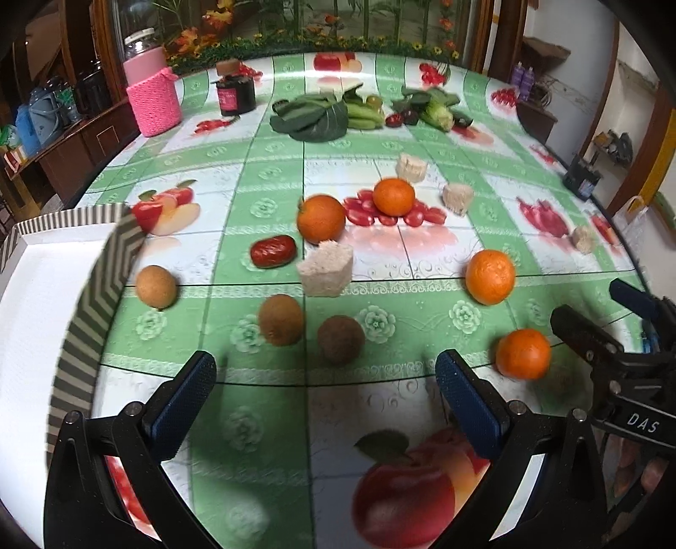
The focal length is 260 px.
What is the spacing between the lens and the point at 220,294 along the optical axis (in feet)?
0.49

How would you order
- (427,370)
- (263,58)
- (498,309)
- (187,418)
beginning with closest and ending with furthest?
(187,418)
(427,370)
(498,309)
(263,58)

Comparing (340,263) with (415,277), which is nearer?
(340,263)

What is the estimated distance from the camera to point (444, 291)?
0.15 m

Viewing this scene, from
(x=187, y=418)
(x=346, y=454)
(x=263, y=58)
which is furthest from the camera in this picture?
(x=263, y=58)

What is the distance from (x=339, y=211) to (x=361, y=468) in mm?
140

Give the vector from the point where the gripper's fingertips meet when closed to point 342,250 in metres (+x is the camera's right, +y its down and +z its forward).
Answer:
(0.010, -0.050, 0.014)

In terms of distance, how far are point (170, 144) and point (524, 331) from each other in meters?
0.42

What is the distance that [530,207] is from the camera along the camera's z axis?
0.21m

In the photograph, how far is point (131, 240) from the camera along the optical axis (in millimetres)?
154

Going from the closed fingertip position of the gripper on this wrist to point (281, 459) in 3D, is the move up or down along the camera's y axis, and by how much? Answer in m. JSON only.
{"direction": "down", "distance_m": 0.049}

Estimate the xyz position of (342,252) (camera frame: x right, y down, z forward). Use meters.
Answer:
(0.010, -0.014, 0.144)

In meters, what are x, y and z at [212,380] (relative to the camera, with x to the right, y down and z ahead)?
(-0.051, 0.048, 0.105)

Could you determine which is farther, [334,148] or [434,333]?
[334,148]

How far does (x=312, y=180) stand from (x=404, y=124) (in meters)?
0.20

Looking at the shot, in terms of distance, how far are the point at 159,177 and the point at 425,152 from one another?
0.975ft

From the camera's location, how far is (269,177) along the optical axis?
0.712 ft

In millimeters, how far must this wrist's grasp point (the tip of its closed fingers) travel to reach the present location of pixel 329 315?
19

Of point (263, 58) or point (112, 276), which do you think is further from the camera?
point (263, 58)

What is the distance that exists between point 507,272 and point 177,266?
0.697 ft

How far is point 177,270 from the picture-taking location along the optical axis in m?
0.16

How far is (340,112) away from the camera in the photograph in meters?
0.25

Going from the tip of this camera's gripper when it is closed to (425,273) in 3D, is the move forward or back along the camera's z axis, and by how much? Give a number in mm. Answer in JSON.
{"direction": "forward", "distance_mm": 29}

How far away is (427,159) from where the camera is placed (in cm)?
24.4

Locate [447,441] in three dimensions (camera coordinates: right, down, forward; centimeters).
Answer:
(6.0, 8.1, 9.9)

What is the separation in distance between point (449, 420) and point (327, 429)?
62 mm

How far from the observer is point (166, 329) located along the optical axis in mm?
133
